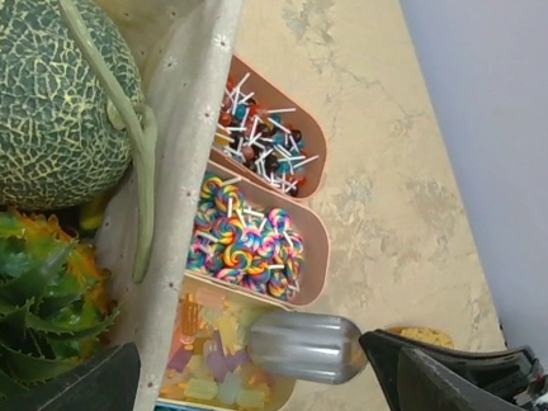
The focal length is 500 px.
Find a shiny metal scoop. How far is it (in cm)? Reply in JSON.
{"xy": [292, 344], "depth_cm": 41.7}
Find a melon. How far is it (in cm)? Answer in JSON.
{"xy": [1, 104], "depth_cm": 21.5}
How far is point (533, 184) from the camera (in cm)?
71.6
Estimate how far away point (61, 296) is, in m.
0.208
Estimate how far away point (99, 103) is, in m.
0.243
